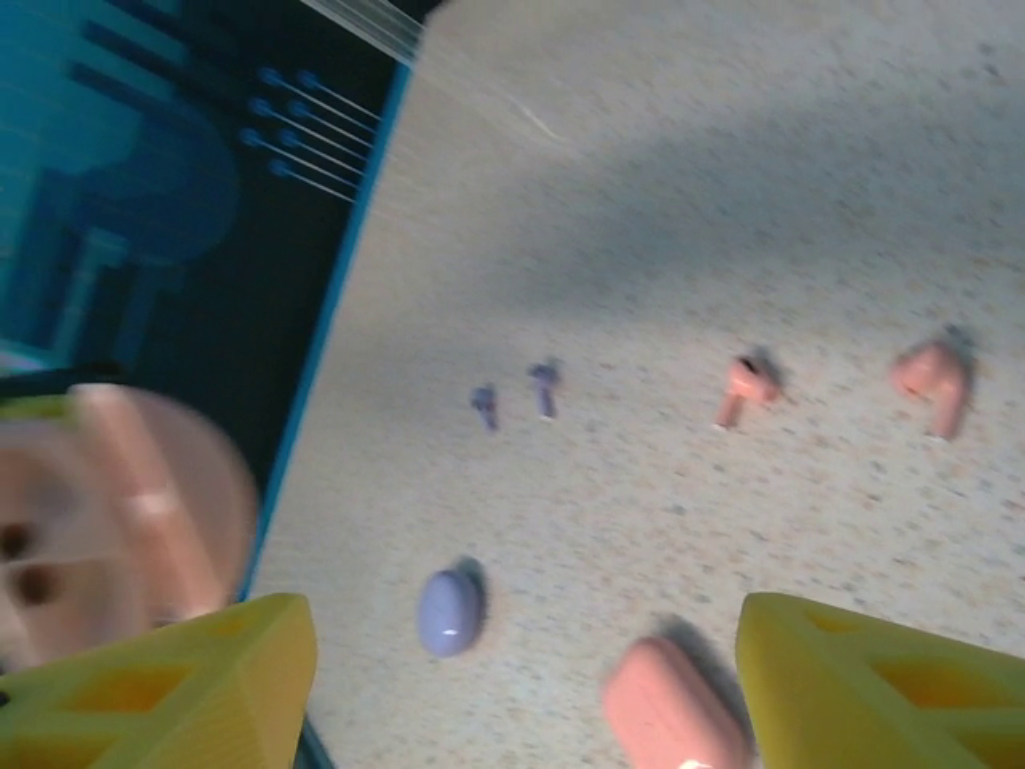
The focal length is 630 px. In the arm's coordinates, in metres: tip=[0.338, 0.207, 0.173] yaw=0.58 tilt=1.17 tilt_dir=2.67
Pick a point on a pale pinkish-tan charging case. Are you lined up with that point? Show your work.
Pale pinkish-tan charging case: pixel (130, 503)
Spot straight below the gripper: (940, 660)
Gap right in the image ≈ -0.048 m
Gap up in the image ≈ 0.021 m
Image right, in the arm's axes = (cos(yaw), sin(yaw)) = (cos(0.58), sin(0.58)) = (0.836, 0.548)
Image up, in the arm's axes = (-sin(yaw), cos(yaw)) = (-0.548, 0.836)
Move = gap right * image right + gap up * image up = -0.048 * (0.836, 0.548) + 0.021 * (-0.548, 0.836) = (-0.052, -0.009) m
Goal = tip + move = (0.338, 0.207) + (-0.052, -0.009) = (0.286, 0.198) m
Length of the move = sqrt((-0.052)^2 + (-0.009)^2) = 0.053 m
Lined up (within 0.02 m)? 0.053 >= 0.02, so no
